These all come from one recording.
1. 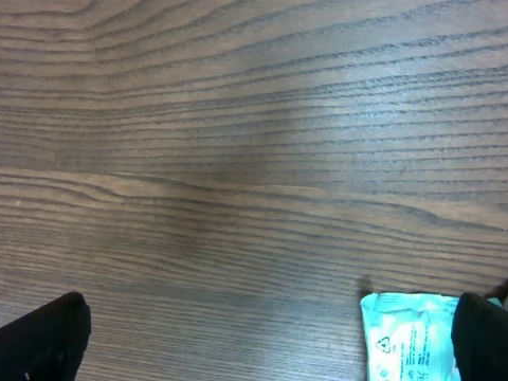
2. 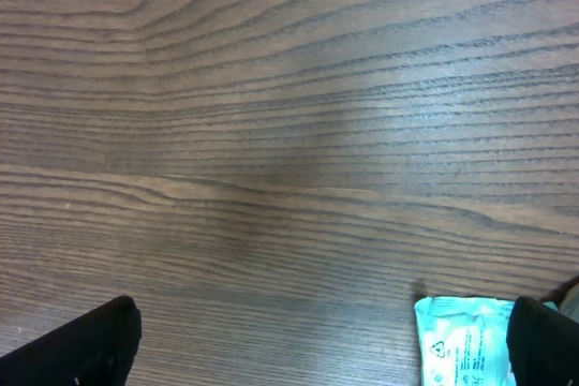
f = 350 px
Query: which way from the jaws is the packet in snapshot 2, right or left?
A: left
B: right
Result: B: right
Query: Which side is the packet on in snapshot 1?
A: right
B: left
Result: A: right
